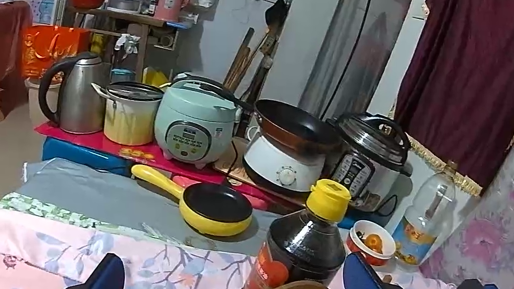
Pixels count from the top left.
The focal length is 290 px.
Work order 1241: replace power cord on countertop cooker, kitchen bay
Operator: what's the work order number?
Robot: The work order number is 1241.
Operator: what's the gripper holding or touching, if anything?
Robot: looks like the dark bottle with the yellow cap
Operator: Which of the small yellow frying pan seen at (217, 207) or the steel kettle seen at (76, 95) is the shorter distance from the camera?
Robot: The small yellow frying pan.
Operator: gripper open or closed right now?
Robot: The gripper is open.
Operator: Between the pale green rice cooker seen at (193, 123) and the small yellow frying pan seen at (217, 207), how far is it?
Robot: 22.8 centimeters.
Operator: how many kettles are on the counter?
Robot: There is one kettle.
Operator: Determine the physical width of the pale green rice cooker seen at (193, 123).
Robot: 20.9 centimeters.
